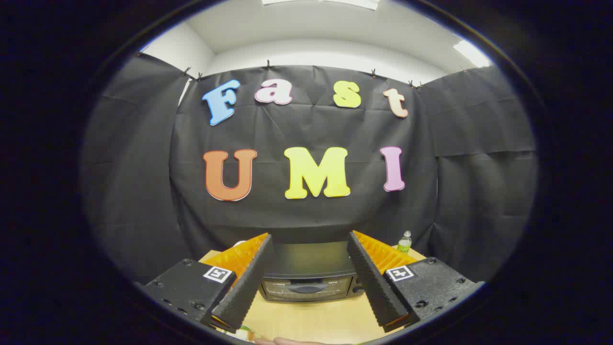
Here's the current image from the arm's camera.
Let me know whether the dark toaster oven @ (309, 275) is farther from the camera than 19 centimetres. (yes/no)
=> Yes
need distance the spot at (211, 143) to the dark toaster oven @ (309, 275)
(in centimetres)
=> 87.7 centimetres
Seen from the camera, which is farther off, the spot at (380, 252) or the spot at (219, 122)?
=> The spot at (219, 122)
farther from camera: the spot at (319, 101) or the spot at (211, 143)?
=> The spot at (319, 101)
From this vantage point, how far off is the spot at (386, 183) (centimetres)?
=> 85.1 centimetres
